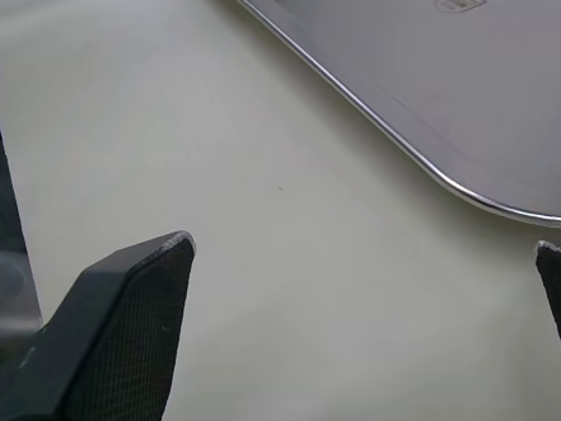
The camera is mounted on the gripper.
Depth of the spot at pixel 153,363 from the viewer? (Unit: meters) The spot at pixel 153,363 sits about 0.079m away.
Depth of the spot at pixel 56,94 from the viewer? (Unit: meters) The spot at pixel 56,94 sits about 0.258m away.
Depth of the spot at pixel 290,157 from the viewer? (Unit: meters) The spot at pixel 290,157 sits about 0.191m away.
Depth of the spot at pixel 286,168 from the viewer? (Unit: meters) The spot at pixel 286,168 sits about 0.187m away.
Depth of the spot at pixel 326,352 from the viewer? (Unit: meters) The spot at pixel 326,352 sits about 0.133m away.
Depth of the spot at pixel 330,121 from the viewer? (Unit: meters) The spot at pixel 330,121 sits about 0.201m away.
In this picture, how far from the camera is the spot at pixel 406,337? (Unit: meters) Looks like 0.131m.
